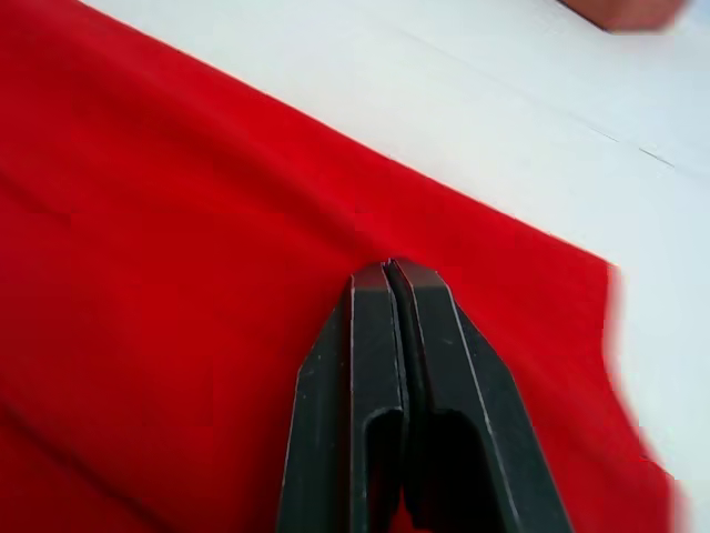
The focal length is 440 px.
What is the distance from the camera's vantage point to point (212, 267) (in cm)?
9.4

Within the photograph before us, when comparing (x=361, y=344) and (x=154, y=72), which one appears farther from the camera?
(x=154, y=72)

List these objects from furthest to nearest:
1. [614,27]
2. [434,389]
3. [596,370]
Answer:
[614,27] → [596,370] → [434,389]

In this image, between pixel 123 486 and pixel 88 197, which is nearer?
pixel 123 486

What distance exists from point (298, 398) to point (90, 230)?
67 mm

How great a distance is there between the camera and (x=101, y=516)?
0.215ft

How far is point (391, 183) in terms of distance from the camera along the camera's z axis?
123mm

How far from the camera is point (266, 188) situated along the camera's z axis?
109 mm

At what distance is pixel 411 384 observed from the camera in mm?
59

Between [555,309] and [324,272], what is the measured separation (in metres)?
0.057

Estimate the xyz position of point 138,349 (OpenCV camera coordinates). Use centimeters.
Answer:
(-4.0, 1.6, 7.9)

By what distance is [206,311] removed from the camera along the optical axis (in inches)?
3.41

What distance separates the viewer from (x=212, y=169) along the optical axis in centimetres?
11.0

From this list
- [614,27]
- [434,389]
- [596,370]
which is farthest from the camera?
[614,27]

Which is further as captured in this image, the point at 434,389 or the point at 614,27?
the point at 614,27

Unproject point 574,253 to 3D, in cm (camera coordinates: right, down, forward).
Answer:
(6.2, -0.3, 12.3)

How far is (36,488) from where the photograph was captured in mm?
66

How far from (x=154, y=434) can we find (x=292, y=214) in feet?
0.183

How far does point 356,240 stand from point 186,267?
0.038 meters

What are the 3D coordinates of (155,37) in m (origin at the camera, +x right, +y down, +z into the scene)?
(-0.075, -0.085, 0.161)

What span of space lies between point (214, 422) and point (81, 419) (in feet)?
0.071

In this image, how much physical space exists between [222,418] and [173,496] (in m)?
0.013

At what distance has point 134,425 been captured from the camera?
0.233 ft
